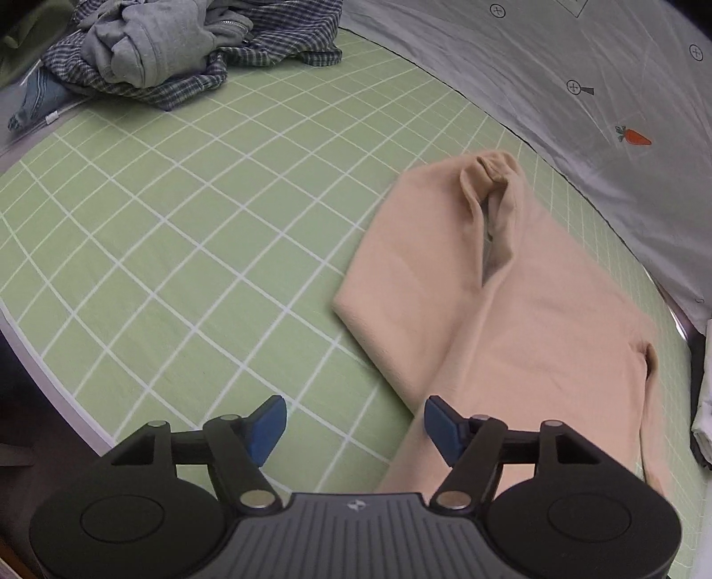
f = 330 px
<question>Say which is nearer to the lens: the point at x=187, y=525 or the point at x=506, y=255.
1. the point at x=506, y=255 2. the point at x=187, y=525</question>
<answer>2</answer>
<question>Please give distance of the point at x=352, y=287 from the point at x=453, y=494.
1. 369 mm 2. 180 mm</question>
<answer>2</answer>
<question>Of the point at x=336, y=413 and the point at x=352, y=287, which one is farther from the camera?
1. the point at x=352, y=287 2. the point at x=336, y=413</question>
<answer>1</answer>
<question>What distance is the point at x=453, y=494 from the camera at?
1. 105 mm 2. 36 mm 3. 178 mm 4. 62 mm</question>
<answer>4</answer>
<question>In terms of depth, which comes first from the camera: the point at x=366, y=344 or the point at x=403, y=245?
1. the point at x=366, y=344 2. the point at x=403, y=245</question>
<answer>1</answer>
